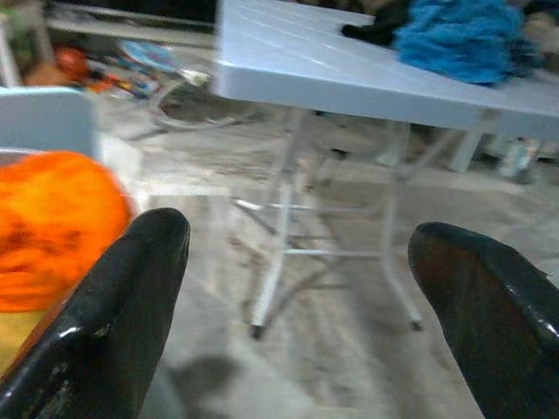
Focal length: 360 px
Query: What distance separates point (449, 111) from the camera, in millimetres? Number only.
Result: 490
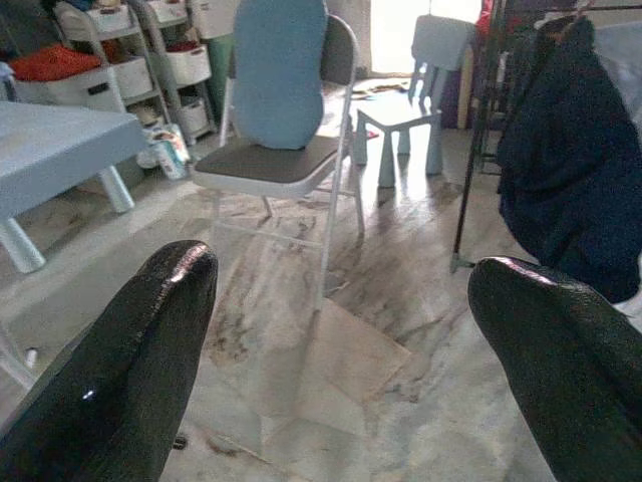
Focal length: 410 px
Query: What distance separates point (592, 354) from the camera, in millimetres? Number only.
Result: 64
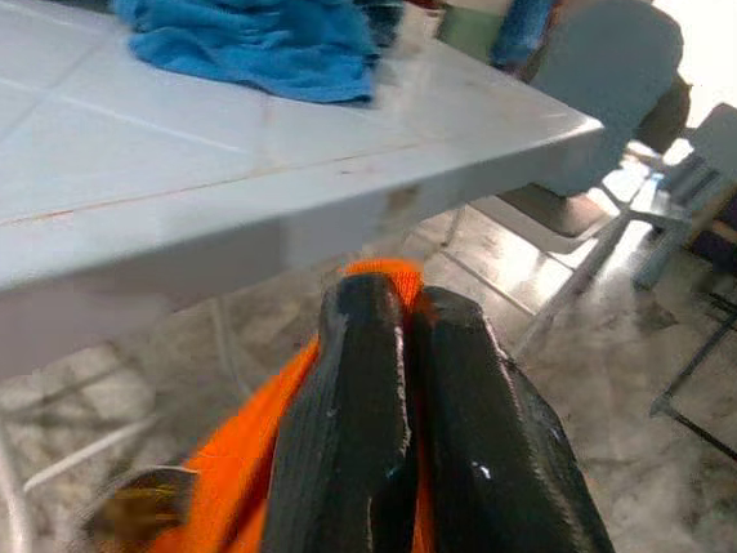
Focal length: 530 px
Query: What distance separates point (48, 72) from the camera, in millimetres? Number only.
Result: 313
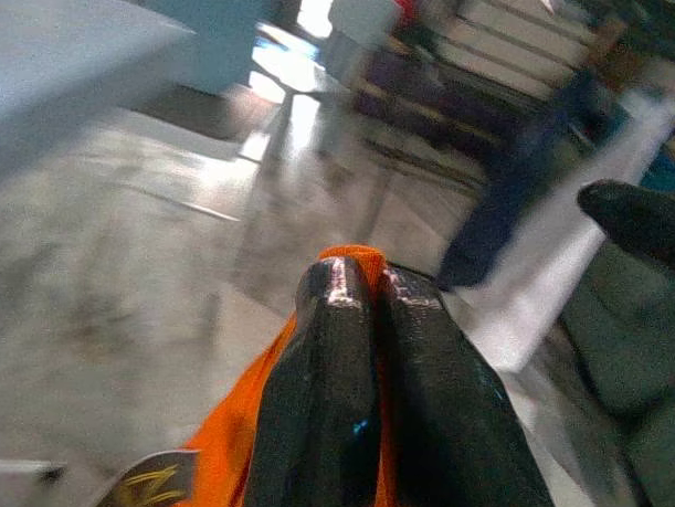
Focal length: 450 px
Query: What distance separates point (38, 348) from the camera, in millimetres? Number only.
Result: 881
